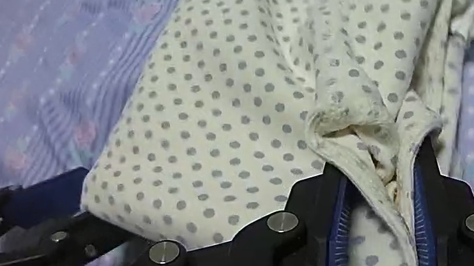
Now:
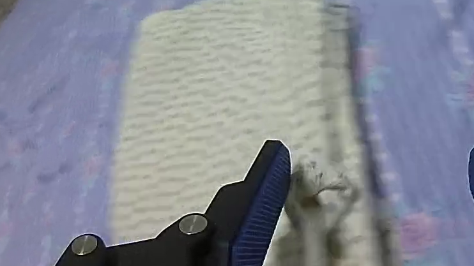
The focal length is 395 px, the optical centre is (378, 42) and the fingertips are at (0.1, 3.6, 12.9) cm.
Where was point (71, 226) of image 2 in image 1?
[103, 65]
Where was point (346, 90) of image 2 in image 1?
[455, 35]
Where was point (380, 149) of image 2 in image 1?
[470, 103]
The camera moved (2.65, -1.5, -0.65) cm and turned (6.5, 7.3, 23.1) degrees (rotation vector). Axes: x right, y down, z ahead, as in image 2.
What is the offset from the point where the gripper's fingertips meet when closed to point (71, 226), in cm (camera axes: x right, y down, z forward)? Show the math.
In image 1: (103, 65)
Lens distortion: too large to triangulate
Depth by eye ~ 17.2 cm
Right of the camera ~ -19.5 cm
Down from the camera ~ 11.6 cm
Offset = (right, down, depth) - fingertips = (-19.5, 11.6, 17.2) - (0.1, 3.6, 12.9) = (-19.6, 8.0, 4.3) cm
Between the fingers? no
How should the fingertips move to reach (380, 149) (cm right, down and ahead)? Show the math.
In image 1: (470, 103)
Lens distortion: small
Without the rotation = (470, 103) rotated by (-6.5, -7.3, -23.1) degrees = (446, 115)
Shift in x = 446 - 380 = 66 px
Pixels from centre = 446 - 378 = 68 px
Depth = (focal length * move right - pixels from centre * move ahead) / shift = (395 * 2.65 - 68 * (-0.65)) / 66 = (1046.75 - (-44.2)) / 66 = 1090.95 / 66 = 16.5 cm
Right of the camera = (x - centre x) * depth / focal length = (380 - 378) * 16.5 / 395 = 0.1 cm
Down from the camera = (y - centre y) * depth / focal length = (149 - 42) * 16.5 / 395 = 4.5 cm
Offset = (right, down, depth) - fingertips = (0.1, 4.5, 16.5) - (0.1, 3.6, 12.9) = (0.0, 0.9, 3.6) cm
Between the fingers? no
